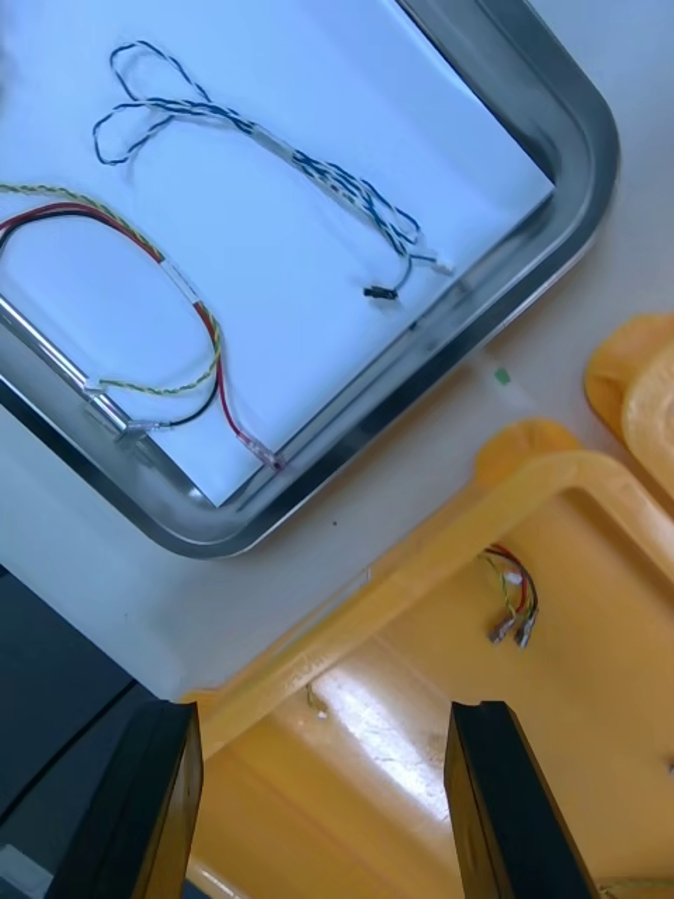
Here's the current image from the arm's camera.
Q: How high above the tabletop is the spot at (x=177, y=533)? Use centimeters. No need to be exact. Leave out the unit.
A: 3
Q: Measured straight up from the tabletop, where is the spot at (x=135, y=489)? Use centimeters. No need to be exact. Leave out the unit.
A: 3
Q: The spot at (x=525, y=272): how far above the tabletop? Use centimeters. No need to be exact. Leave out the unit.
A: 3
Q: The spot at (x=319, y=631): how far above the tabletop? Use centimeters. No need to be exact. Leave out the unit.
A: 7
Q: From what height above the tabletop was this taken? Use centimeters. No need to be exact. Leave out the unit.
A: 26
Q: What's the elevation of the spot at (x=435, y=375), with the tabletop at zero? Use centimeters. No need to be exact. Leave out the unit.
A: 3
